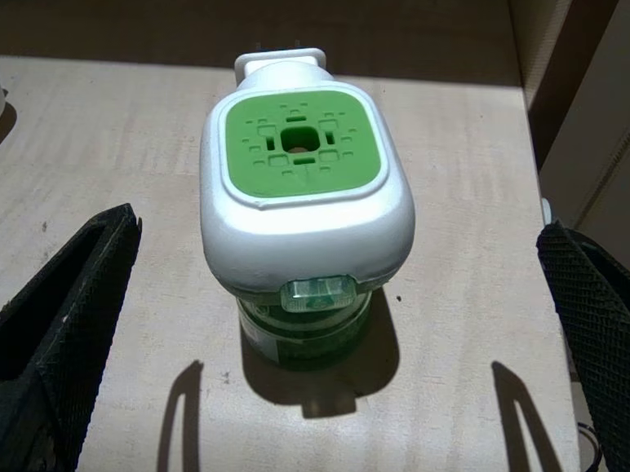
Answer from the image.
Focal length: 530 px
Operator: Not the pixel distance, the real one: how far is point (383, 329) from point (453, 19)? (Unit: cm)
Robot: Around 21.1 cm.
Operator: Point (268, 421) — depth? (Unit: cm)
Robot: Around 16.5 cm.
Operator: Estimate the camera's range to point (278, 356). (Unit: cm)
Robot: Around 16.8 cm.
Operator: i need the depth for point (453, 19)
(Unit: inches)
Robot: Around 12.3 in.
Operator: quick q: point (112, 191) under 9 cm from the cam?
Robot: Nope.
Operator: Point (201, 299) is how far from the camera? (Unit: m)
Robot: Around 0.192 m.
